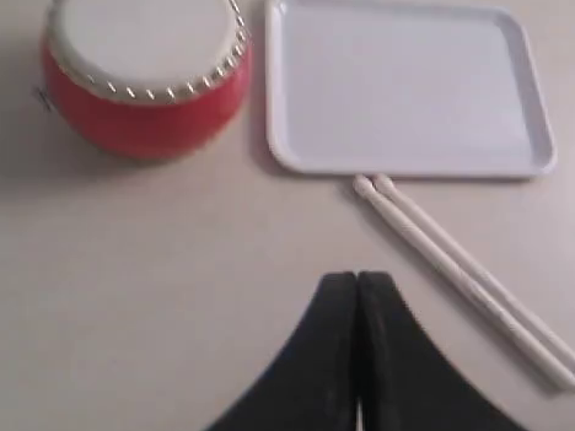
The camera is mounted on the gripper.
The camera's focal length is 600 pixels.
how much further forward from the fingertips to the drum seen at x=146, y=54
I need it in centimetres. 26.3 cm
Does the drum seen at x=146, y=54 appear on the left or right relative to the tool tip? left
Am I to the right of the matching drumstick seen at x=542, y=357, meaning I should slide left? no
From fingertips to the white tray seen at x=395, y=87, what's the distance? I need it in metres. 0.420 m
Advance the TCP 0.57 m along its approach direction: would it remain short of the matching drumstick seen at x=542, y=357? no
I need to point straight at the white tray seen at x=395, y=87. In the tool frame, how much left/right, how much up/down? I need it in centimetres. right by 3.8 cm and down by 5.7 cm
